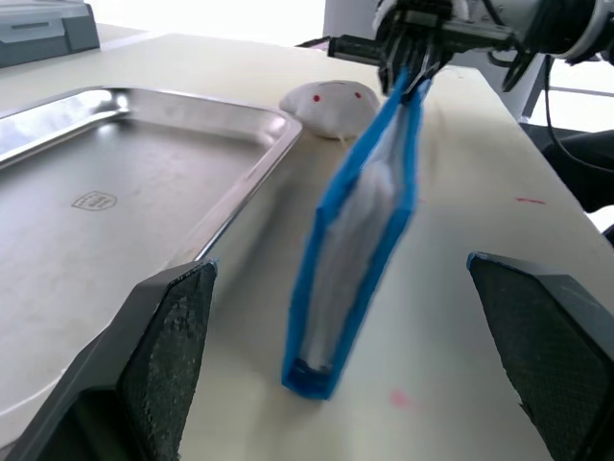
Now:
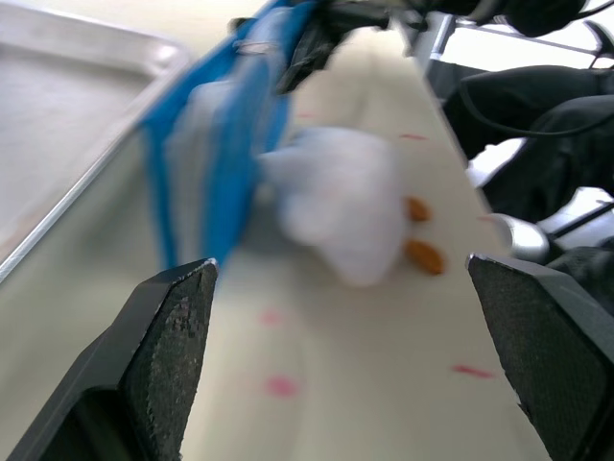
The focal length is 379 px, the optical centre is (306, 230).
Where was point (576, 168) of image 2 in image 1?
out of view
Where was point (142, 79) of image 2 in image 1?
[256, 147]
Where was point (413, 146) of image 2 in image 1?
[532, 210]
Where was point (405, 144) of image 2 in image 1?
[522, 208]
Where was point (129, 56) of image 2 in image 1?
[243, 127]
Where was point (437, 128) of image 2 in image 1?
[556, 190]
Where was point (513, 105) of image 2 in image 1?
out of view
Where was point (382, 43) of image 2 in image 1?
[480, 107]
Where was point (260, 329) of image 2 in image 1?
[384, 411]
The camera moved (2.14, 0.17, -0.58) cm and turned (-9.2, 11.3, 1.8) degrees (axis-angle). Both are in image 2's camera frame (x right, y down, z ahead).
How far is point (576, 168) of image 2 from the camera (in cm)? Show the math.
Match in image 1: out of view, so can't triangulate
Depth by eye ≈ 80.7 cm
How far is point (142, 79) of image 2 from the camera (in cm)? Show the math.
Match in image 1: (256, 147)
Lens distortion: small
Without the rotation = (256, 147) rotated by (9.2, -11.3, -1.8) degrees = (168, 77)
Parallax in x = 168 - 142 = 26 px
Pixels from centre = 168 - 306 = -138 px
Depth = (focal length * move right - pixels from centre * move ahead) / parallax = (379 * 2.14 - (-138) * (-0.58)) / 26 = (811.06 - 80.04) / 26 = 731.02 / 26 = 28.1 cm
